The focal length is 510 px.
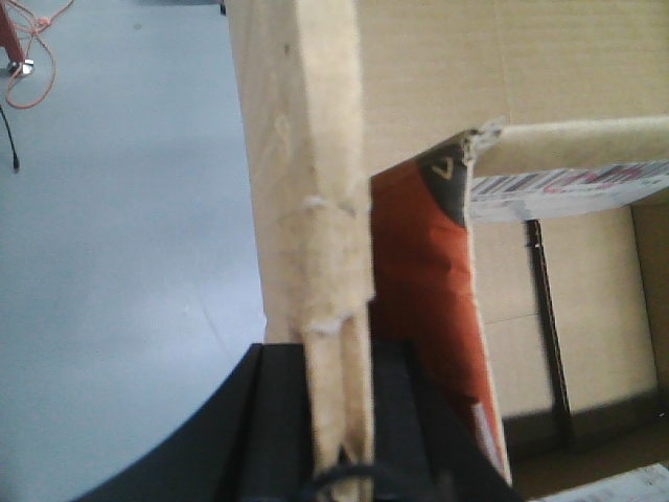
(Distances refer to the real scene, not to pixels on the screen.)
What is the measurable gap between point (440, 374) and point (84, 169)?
43.02 inches

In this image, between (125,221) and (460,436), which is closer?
(460,436)

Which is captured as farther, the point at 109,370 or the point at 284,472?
the point at 109,370

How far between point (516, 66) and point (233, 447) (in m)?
0.290

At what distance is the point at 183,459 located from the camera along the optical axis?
0.075 m

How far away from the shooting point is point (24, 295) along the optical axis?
41.48 inches

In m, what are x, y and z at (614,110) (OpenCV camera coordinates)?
(0.172, -0.069, 0.305)

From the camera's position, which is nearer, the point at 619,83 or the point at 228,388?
the point at 228,388

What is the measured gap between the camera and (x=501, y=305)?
29.5 cm

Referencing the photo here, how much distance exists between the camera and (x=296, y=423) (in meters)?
0.086

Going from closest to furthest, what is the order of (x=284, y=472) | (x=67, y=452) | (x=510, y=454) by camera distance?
1. (x=284, y=472)
2. (x=510, y=454)
3. (x=67, y=452)

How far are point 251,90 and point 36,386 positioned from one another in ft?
3.576

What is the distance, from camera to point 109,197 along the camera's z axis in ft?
3.556

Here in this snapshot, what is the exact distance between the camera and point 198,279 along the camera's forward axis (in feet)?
3.509

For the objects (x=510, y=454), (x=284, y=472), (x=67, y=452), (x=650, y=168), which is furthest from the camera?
(x=67, y=452)

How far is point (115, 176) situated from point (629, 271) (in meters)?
1.002

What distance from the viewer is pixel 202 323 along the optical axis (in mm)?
1060

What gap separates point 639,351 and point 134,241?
3.131 ft

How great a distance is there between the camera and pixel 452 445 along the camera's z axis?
0.080 m

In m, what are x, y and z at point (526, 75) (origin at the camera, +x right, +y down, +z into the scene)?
(0.120, -0.090, 0.305)

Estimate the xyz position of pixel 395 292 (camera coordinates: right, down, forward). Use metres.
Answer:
(0.025, 0.022, 0.177)

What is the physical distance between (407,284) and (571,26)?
234mm

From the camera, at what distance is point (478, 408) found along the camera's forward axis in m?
0.145
